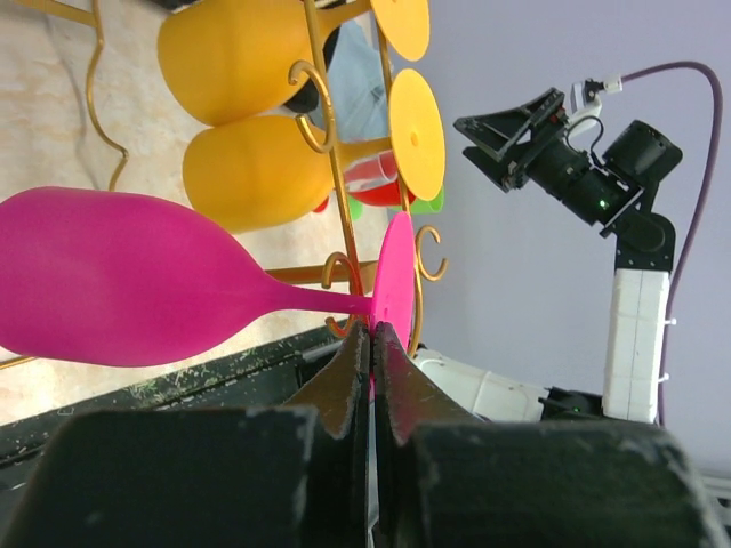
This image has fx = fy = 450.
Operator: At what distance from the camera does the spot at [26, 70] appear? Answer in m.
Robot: 0.380 metres
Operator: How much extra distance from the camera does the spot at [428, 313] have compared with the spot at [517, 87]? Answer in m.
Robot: 0.131 metres
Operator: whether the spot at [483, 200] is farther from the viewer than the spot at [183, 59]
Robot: yes
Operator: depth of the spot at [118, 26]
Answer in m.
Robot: 0.451 metres
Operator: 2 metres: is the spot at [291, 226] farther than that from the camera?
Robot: no
